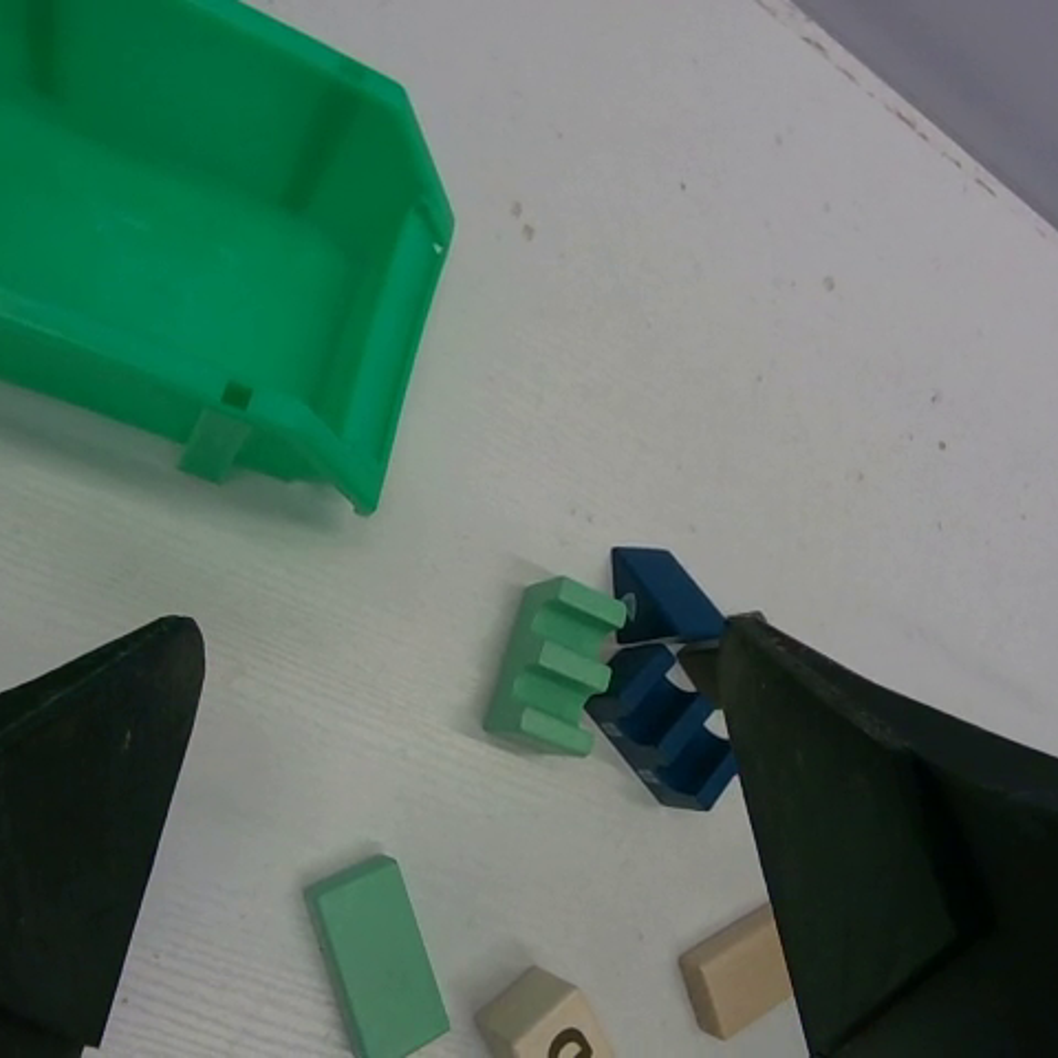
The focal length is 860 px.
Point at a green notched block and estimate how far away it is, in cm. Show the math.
Pixel: (364, 920)
Edges: (331, 975), (424, 945)
Size in the image = √((424 − 331)² + (975 − 945)²) = 98 px
Real size ≈ 3.1 cm
Depth = focal length × real size / size in the image = 860 × 3.1 / 98 = 27.2 cm
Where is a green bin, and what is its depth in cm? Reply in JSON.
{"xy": [164, 214], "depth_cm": 30.6}
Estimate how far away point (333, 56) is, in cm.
25.9
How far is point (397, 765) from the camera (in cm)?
30.5
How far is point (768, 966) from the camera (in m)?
0.34
